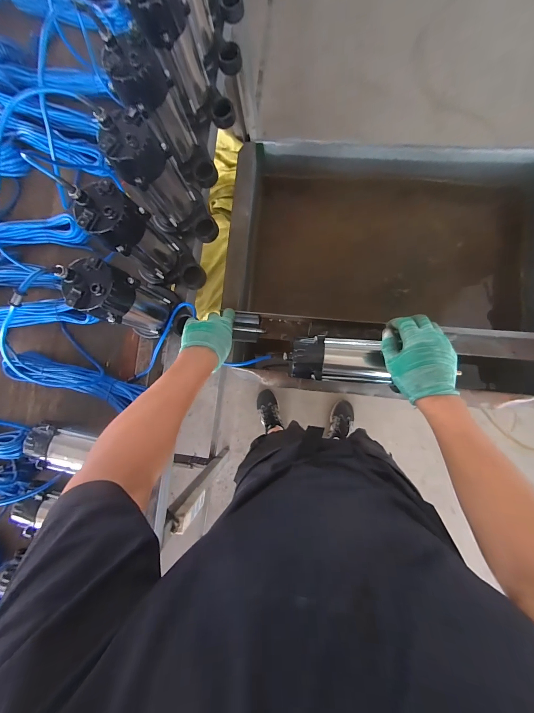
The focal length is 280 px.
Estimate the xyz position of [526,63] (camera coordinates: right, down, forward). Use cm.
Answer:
(132.0, -148.5, 142.3)

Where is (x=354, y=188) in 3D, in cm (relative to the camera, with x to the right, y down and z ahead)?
(23.4, -44.4, 74.5)

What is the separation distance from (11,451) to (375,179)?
107.8 cm

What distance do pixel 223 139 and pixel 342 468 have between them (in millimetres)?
1391

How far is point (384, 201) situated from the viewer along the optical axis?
0.738 meters

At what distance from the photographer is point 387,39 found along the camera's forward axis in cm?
148.0

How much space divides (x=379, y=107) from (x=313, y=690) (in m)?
2.029

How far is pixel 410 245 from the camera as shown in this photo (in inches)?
31.00

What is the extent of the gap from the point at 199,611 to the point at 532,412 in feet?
4.879

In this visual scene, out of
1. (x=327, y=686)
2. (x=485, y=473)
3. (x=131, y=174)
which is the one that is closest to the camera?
(x=327, y=686)

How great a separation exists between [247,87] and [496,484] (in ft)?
4.561

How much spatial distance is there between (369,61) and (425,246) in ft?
4.845

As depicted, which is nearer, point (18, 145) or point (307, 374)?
point (307, 374)

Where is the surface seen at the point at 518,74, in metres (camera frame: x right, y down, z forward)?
(1.300, -1.452, 1.446)

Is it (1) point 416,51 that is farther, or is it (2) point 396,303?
(1) point 416,51

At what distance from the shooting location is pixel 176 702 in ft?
0.519

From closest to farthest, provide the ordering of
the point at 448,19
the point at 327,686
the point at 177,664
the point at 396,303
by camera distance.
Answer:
the point at 327,686 < the point at 177,664 < the point at 396,303 < the point at 448,19

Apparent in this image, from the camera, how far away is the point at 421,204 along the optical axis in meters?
0.736

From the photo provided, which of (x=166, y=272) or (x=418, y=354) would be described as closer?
(x=418, y=354)

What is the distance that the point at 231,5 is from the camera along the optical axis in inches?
25.86

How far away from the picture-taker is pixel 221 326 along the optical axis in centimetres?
54.5

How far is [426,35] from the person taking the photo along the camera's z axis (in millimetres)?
1468

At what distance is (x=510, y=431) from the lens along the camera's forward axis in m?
1.232
